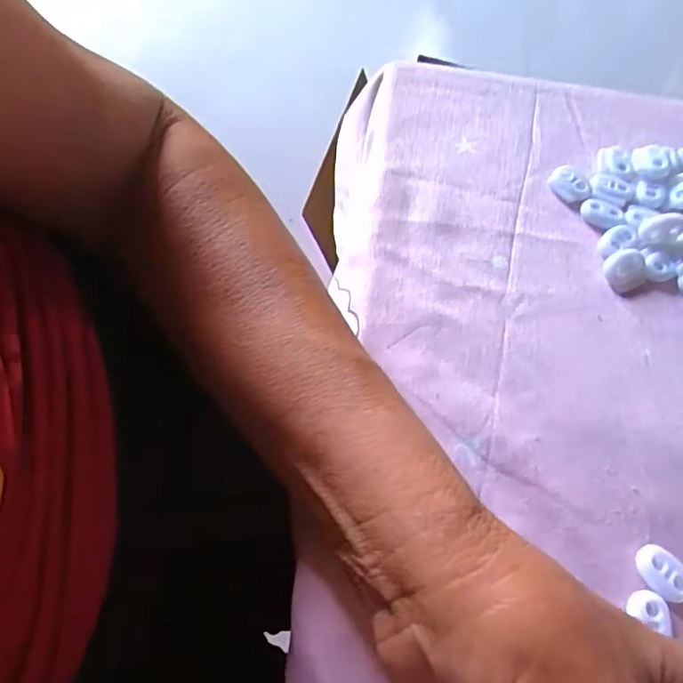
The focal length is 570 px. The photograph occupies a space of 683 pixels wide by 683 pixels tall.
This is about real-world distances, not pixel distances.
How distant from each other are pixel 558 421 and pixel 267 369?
5.21 inches

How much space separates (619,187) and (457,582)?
244mm

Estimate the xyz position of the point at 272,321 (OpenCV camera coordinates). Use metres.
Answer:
(-0.024, -0.007, 0.202)

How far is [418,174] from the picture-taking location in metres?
0.308

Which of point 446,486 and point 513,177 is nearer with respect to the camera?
point 446,486

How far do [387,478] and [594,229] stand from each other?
0.659 ft

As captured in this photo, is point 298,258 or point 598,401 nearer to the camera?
point 298,258

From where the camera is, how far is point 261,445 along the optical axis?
0.693 feet

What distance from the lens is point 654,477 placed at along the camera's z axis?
0.240 meters

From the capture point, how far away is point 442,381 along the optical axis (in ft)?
0.831

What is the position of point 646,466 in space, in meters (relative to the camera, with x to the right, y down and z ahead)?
(0.129, 0.053, 0.241)

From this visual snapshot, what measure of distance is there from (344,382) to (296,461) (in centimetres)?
3.2

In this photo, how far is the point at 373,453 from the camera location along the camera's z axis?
0.174 m

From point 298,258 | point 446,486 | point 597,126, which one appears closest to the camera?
point 446,486

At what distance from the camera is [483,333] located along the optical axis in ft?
0.872

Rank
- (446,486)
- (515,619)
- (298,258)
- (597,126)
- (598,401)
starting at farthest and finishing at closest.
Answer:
(597,126), (598,401), (298,258), (446,486), (515,619)

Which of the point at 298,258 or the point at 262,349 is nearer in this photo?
the point at 262,349

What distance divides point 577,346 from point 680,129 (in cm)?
16.5

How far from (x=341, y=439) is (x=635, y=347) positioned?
0.167 m

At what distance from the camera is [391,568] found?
16.3cm

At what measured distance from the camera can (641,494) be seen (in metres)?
0.235

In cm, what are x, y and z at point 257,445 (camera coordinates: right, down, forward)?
(-3.1, 3.9, 21.3)

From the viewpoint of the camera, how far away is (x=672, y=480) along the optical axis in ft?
0.788
